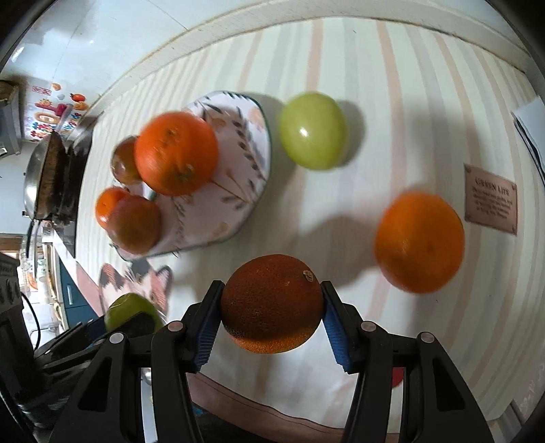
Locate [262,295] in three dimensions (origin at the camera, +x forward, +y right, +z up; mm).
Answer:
(89, -4, -28)

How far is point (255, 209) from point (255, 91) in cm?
13.3

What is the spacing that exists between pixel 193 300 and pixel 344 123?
220mm

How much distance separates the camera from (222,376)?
198 millimetres

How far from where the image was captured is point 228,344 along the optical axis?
0.19 metres

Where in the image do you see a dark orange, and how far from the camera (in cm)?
(273, 303), 8.7 cm

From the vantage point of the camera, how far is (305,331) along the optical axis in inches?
3.40

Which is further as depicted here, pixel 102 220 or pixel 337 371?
pixel 102 220

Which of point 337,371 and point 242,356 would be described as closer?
point 337,371

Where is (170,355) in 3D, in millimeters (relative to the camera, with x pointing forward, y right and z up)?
(53, -32, -39)

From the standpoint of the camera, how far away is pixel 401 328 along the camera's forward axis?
0.434 ft

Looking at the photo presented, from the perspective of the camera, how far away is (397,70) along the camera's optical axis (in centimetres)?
13.3

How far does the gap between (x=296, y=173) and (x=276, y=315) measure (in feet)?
0.41

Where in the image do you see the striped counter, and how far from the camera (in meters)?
(392,85), 0.137 meters

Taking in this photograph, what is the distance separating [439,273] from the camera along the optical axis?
0.294 feet

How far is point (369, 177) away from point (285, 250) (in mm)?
91

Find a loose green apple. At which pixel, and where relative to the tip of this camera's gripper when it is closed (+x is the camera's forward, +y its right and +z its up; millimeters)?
(312, 131), offset (-7, 25, 100)

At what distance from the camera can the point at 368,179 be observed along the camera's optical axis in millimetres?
150

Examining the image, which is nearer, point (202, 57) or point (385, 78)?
point (385, 78)

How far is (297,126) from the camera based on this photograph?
0.12m
